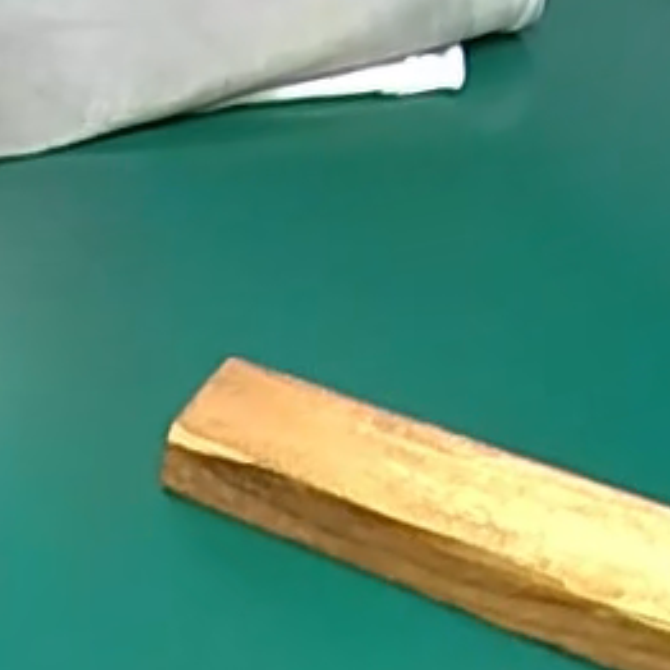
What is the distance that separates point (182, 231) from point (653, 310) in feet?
0.745

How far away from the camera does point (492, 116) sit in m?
0.667

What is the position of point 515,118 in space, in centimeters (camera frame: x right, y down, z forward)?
(8.2, -9.9, 67.6)

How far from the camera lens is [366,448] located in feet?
1.343

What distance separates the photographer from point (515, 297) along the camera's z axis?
67.8 cm

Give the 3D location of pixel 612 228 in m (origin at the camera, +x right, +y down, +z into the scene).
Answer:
(0.127, -0.049, 0.687)

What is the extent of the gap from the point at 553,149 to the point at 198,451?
322mm

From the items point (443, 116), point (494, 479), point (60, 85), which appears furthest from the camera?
point (443, 116)

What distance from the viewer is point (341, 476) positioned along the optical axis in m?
0.402

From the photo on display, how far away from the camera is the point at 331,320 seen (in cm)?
65.4

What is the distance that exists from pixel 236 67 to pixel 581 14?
355 mm

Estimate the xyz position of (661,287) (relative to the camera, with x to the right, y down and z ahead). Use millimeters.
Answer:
(150, -23, 694)

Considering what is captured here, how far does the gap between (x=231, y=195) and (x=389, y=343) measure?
103 millimetres

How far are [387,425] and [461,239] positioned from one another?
26.3 centimetres

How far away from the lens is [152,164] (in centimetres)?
60.3

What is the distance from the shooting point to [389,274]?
66.0 cm

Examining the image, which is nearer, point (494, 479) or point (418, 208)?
point (494, 479)

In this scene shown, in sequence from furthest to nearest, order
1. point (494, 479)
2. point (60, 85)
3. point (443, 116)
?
point (443, 116), point (60, 85), point (494, 479)

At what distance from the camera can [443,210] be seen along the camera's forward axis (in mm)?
663

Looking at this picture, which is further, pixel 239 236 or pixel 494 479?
pixel 239 236

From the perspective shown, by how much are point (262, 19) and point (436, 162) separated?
0.335ft

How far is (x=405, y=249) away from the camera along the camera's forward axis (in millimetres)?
660
